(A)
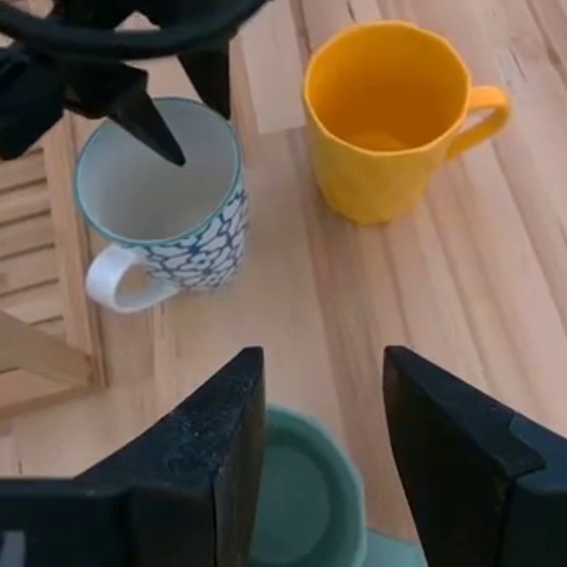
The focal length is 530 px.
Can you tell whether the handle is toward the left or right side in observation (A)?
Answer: Left.
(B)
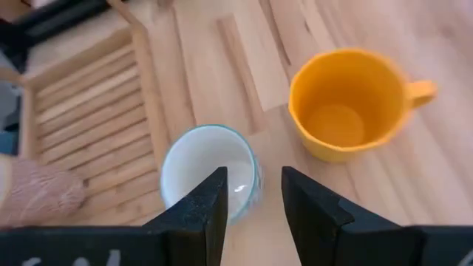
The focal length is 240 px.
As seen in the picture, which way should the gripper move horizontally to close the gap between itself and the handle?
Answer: Right.
